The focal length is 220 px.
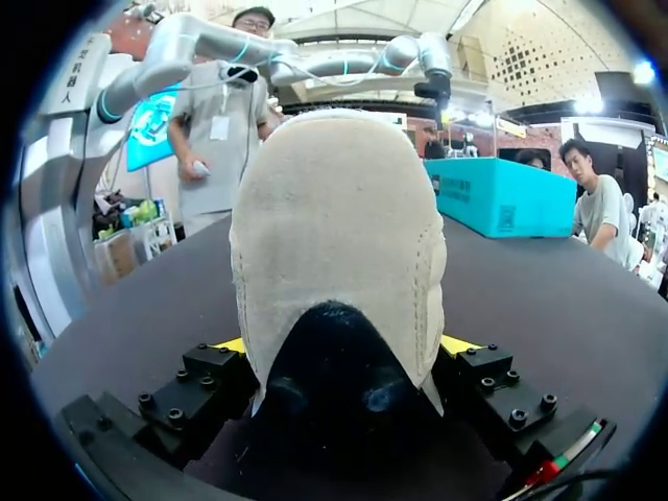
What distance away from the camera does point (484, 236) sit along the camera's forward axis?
33.8 centimetres

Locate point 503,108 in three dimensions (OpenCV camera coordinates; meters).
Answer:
(4.164, -3.999, 3.753)

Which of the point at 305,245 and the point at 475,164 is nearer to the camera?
the point at 305,245

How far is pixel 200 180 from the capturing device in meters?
0.673

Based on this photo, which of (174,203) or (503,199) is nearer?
(503,199)

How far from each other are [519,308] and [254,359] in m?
0.205

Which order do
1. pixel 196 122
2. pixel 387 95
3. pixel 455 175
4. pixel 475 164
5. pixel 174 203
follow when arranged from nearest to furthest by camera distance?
pixel 475 164 → pixel 455 175 → pixel 196 122 → pixel 174 203 → pixel 387 95

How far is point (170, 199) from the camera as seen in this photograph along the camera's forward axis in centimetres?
208.3

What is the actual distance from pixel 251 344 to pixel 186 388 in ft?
0.099

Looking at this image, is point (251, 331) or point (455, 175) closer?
point (251, 331)

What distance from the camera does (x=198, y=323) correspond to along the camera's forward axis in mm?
153

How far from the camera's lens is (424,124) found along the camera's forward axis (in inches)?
203.18

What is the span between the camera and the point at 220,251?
1.079 ft

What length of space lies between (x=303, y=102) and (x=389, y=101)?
2.675 m

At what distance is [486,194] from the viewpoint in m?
0.317

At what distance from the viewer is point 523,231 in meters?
0.320

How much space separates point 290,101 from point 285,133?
756.1 cm

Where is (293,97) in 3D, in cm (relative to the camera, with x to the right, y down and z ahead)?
(-170.4, -496.3, 538.4)

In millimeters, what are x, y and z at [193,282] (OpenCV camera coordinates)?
(-193, 32, 223)

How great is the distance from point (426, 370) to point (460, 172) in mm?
447

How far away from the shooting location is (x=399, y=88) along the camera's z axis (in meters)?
4.749

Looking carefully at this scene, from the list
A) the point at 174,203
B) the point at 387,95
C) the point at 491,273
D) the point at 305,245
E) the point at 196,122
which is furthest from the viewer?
the point at 387,95

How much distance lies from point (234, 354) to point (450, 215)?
0.507 meters
